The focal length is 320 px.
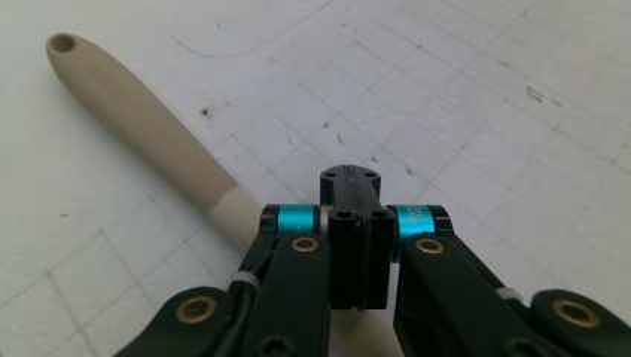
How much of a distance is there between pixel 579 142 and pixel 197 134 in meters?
0.159

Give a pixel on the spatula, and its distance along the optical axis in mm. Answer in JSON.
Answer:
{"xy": [134, 112], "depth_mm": 123}

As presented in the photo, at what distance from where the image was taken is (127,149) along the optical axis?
132mm

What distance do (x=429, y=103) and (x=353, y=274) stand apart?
100 mm

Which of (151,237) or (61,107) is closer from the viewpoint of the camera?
(151,237)

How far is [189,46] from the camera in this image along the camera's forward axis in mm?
161

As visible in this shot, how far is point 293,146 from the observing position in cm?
13.2

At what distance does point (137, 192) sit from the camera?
0.123 m

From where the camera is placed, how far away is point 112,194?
0.122 meters

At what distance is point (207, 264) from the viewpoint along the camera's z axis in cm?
11.0

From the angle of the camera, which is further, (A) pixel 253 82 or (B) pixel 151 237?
(A) pixel 253 82

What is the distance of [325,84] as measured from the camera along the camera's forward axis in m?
0.148

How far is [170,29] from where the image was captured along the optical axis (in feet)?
0.549

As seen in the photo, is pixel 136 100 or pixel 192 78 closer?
pixel 136 100

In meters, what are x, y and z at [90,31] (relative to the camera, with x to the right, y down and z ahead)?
(-0.117, -0.076, 0.166)

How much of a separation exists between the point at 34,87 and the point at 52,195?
63mm

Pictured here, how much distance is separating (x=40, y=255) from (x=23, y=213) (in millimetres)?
20

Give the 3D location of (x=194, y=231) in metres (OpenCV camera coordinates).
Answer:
(-0.044, 0.019, 0.115)
